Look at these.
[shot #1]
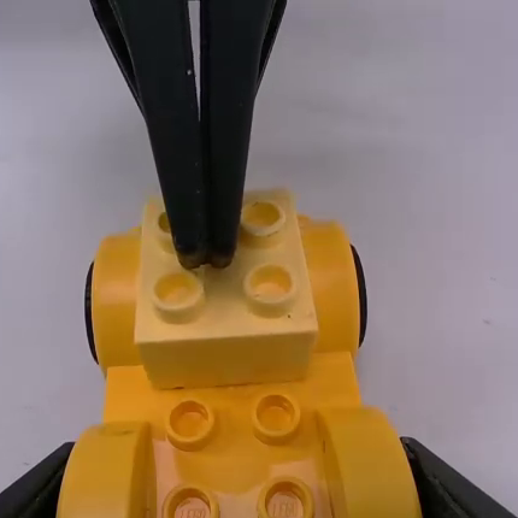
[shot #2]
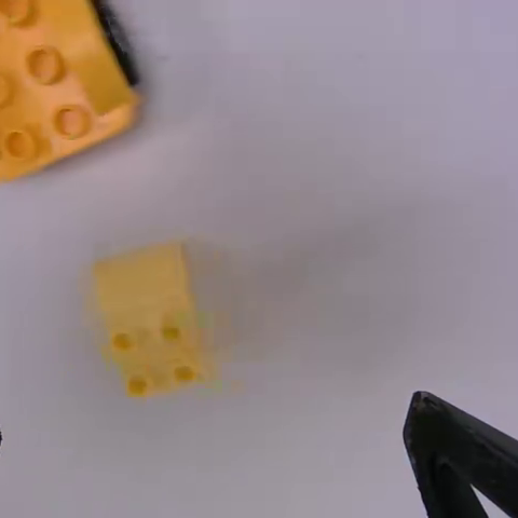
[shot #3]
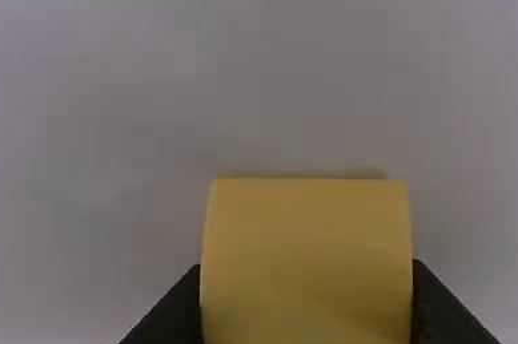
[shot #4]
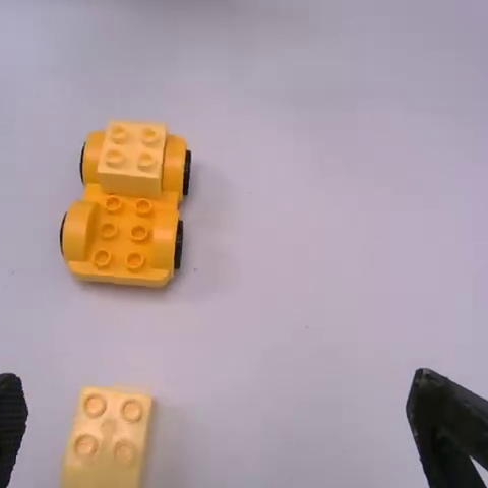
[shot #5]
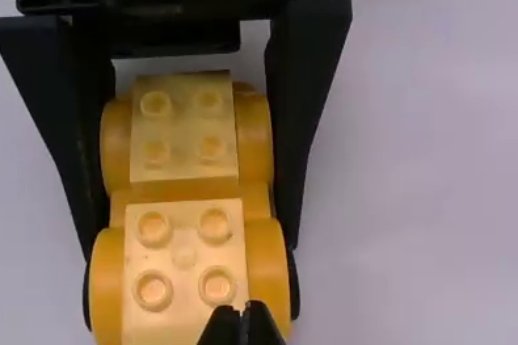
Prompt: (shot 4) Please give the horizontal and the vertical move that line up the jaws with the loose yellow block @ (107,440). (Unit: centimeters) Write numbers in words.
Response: four centimetres to the left / seven centimetres down

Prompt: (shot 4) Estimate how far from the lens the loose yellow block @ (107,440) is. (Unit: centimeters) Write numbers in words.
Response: sixteen centimetres

